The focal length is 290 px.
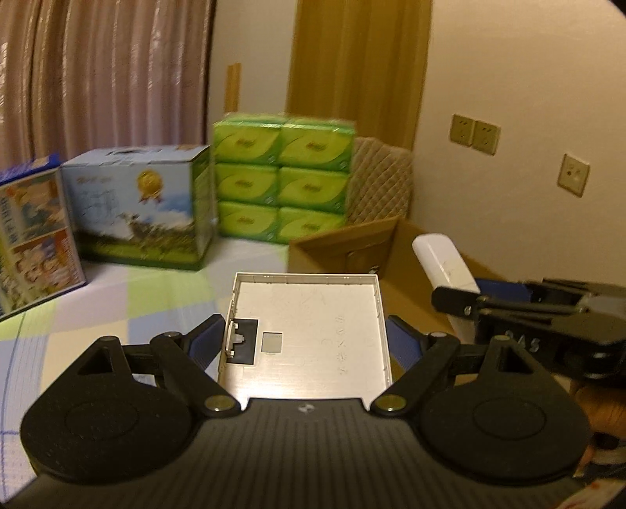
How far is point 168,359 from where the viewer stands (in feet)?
0.252

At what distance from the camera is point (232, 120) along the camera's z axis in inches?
19.46

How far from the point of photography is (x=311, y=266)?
326mm

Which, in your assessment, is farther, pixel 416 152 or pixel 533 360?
pixel 416 152

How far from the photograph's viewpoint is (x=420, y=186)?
94.5cm

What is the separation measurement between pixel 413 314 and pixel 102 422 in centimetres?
47.1

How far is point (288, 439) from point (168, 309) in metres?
0.416

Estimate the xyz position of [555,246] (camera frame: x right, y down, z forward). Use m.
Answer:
(0.676, -0.008, 0.577)

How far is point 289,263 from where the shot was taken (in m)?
0.378

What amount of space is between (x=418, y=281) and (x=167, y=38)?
138.1 cm

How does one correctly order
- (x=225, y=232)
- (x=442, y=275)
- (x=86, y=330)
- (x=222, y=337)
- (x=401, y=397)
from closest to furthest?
(x=401, y=397) < (x=222, y=337) < (x=442, y=275) < (x=86, y=330) < (x=225, y=232)

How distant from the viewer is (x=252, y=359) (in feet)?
0.462

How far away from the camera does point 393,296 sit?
49.2 centimetres

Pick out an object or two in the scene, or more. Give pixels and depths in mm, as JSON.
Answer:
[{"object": "patchwork bed", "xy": [117, 298], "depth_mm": 405}, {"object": "flat white square tray", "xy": [313, 313], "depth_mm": 158}]

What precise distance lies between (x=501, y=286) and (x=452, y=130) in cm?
79.5

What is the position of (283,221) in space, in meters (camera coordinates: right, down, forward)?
(-0.044, -0.054, 0.576)

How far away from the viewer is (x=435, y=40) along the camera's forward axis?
0.721m

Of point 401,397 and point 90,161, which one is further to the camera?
point 90,161
